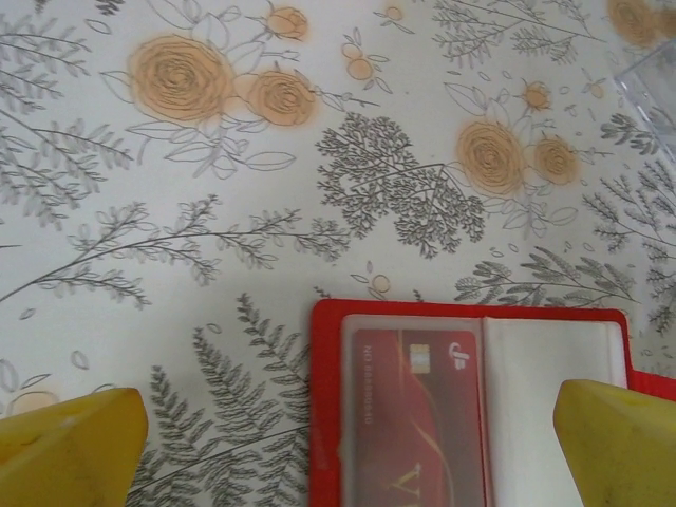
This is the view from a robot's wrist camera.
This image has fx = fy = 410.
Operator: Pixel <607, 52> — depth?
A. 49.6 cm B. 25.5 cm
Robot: B. 25.5 cm
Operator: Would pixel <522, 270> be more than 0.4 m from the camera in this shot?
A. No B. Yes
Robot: A. No
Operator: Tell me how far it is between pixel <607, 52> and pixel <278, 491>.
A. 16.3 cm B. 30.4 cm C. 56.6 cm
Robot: B. 30.4 cm
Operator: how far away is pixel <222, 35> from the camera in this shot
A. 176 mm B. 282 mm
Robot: A. 176 mm
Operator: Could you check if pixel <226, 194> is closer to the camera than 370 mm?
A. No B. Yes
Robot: B. Yes
